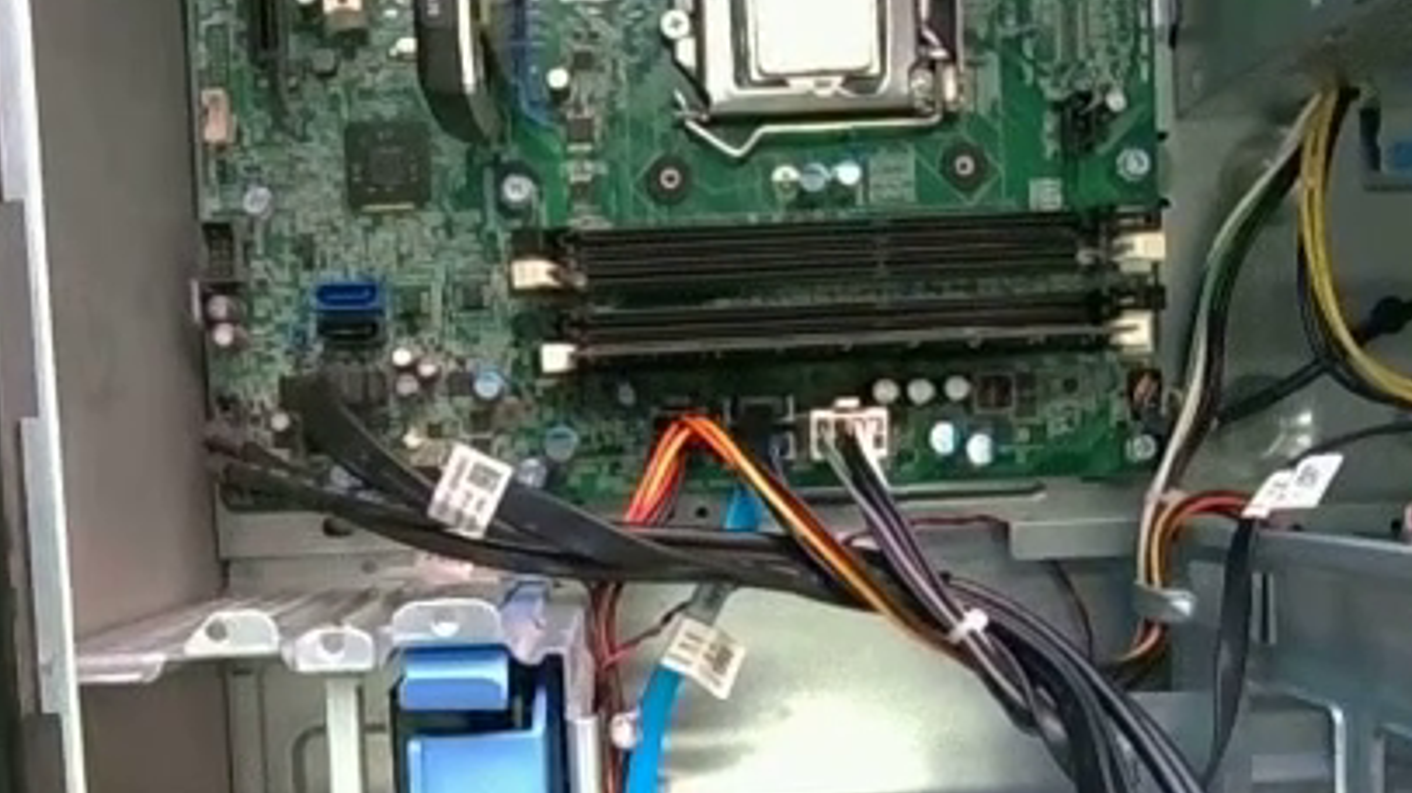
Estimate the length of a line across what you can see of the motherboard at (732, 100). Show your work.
Real span ~ 24.4 cm
Edges: (196, 100), (1156, 100)
Span in pixels = 1156 - 196 = 960 px
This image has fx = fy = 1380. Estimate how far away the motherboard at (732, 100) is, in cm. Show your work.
Distance = focal length * real span / span in pixels = 1380 * 24.4 / 960 = 35.1 cm
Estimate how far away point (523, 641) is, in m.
0.22
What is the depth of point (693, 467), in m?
0.35
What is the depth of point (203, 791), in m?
0.34
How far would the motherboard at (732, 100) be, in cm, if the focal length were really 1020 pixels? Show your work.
Distance = focal length * real span / span in pixels = 1020 * 24.4 / 960 = 25.9 cm
